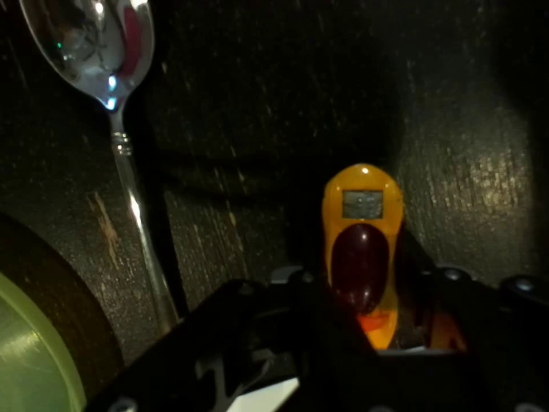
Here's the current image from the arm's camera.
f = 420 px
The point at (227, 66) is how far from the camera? 0.158 meters
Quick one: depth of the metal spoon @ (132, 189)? 0.163 meters
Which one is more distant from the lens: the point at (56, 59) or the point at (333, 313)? The point at (56, 59)
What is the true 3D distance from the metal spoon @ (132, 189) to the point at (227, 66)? 0.059 meters
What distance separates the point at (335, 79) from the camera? 0.158 meters
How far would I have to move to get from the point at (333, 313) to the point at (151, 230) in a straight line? 0.096 meters
